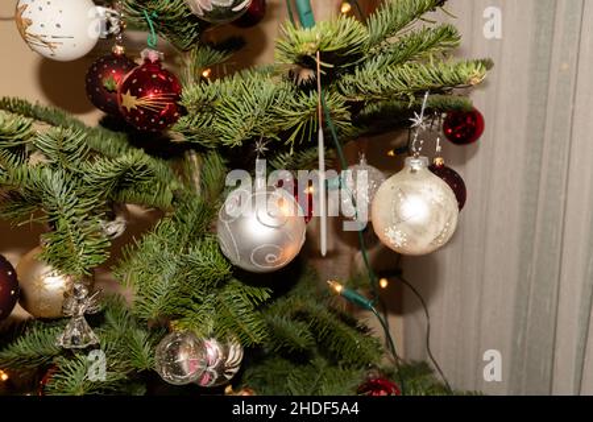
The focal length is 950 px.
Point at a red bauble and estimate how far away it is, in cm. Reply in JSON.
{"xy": [150, 95], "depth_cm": 88.1}
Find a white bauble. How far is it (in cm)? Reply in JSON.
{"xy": [414, 210], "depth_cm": 87.8}
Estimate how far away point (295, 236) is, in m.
0.877
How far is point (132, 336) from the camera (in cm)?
96.1
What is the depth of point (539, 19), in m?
1.166
